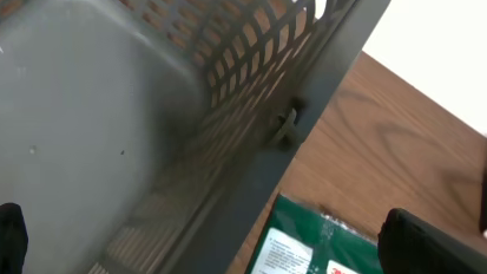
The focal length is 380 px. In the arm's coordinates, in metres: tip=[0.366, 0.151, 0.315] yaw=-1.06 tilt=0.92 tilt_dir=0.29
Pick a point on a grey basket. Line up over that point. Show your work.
Grey basket: pixel (342, 11)
Going straight down, the gripper lands at: (112, 257)
Offset right in the image ≈ 0.095 m
Offset up in the image ≈ 0.122 m
Image right, in the arm's axes = (cos(yaw), sin(yaw)) = (cos(-1.06), sin(-1.06)) = (0.489, -0.872)
Image up, in the arm's axes = (-sin(yaw), cos(yaw)) = (0.872, 0.489)
Move = offset right × image right + offset up × image up = 0.095 × (0.489, -0.872) + 0.122 × (0.872, 0.489) = (0.153, -0.023) m
Target = tip + move = (0.366, 0.151) + (0.153, -0.023) = (0.519, 0.128) m
Length of the move = √(0.153² + (-0.023)²) = 0.155 m
Already lined up (within 0.02 m)? 0.155 ≥ 0.02, so no
